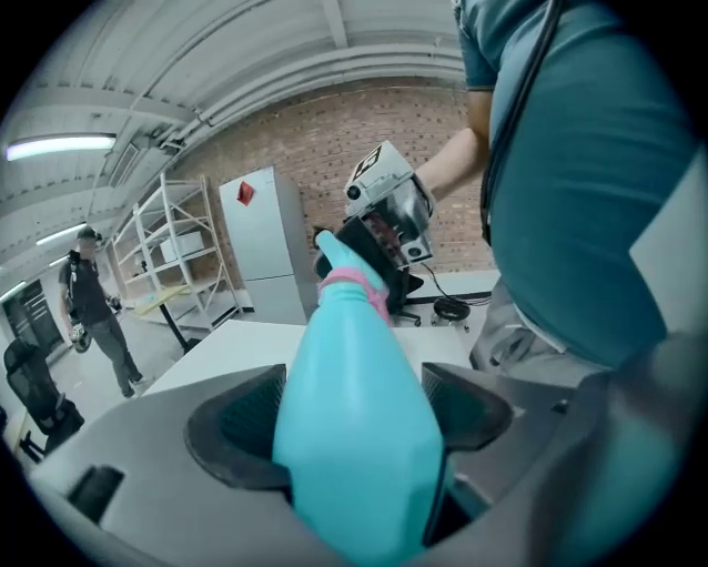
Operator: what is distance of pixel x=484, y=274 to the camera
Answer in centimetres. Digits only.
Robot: 173.3
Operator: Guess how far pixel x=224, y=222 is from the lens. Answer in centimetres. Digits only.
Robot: 178.9
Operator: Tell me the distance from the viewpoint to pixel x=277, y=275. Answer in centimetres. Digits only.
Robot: 131.9
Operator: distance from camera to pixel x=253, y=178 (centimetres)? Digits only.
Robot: 101.3
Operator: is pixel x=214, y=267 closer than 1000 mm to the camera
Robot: no
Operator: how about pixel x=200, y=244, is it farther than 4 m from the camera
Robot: no
